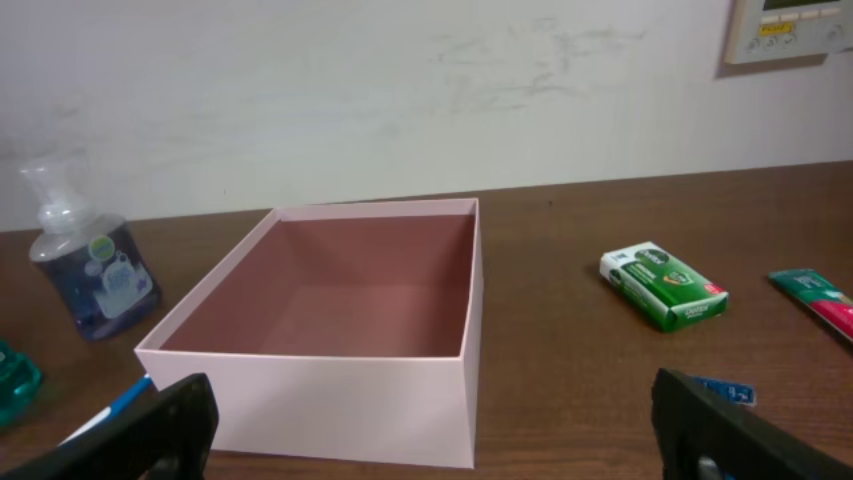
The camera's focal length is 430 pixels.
[INFO] the teal bottle at pixel (24, 378) left-right relation to gripper: left
